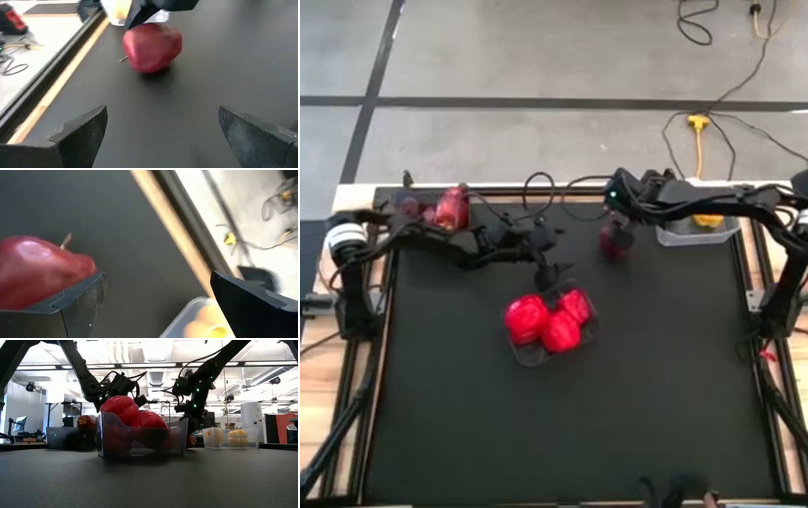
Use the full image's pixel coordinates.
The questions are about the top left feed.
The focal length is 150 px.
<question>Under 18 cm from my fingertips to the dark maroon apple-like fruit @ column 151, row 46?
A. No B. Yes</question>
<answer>B. Yes</answer>
